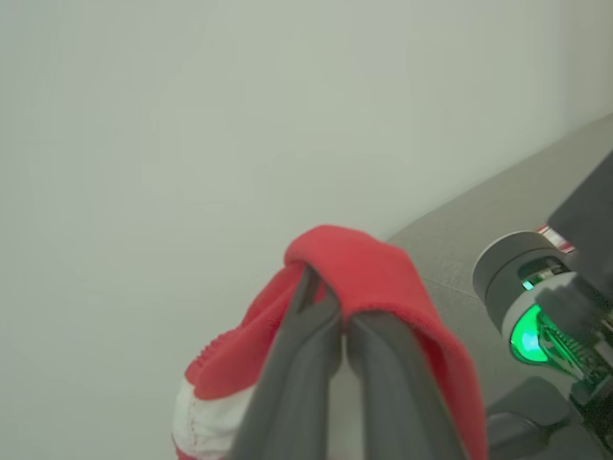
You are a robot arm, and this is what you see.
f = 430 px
Estimate, in the real 3D scene, the distance from pixel 112,184 to pixel 81,178.

3.2cm

Tell me the distance from the viewpoint to pixel 337,26.

59.0cm, roughly.

Give the 3D distance separating pixel 43,268 and pixel 540,20.

96.6cm

Q: distance between pixel 135,363 and pixel 90,417?

Around 8.1cm, point to point.

What's the distance from my viewpoint to pixel 540,20?

Around 82.0cm.

Can you see whether pixel 81,178 or pixel 135,363 is farther from the camera?

Pixel 135,363 is the more distant one.

